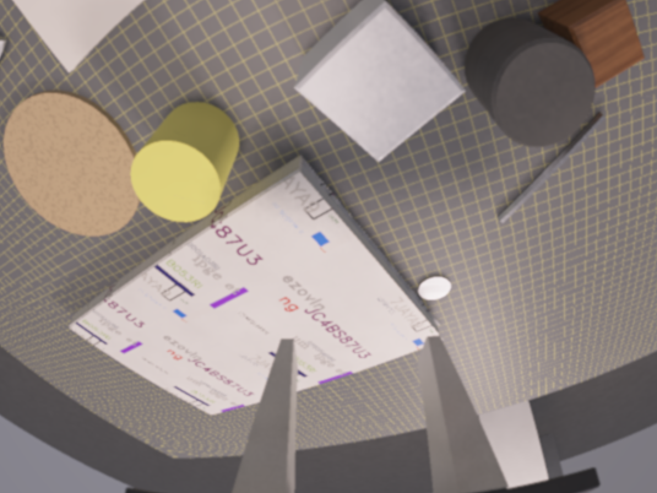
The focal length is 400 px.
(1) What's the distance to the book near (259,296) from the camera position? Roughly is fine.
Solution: 0.24 meters.
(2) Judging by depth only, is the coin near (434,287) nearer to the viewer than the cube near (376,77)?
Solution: No.
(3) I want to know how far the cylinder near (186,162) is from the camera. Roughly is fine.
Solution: 0.15 meters.
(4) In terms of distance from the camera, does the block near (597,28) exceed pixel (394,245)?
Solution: No.
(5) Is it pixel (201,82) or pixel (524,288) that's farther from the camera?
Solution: Pixel (524,288).
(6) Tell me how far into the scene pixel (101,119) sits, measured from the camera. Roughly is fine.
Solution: 0.17 meters.
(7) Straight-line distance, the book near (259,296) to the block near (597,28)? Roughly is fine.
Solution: 0.22 meters.
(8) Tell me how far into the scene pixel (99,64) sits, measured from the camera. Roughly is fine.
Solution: 0.16 meters.
